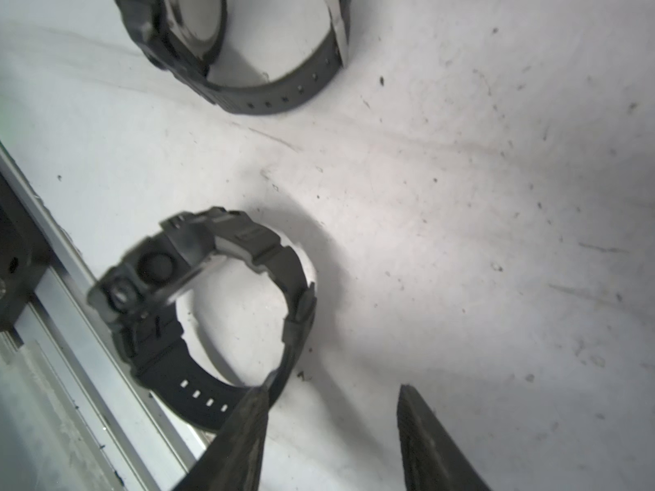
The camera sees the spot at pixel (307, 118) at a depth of 0.154 m.
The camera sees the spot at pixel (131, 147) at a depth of 0.182 m.
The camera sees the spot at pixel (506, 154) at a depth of 0.135 m.
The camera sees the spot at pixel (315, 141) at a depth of 0.152 m.
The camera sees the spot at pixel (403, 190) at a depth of 0.140 m.
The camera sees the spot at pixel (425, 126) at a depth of 0.137 m.
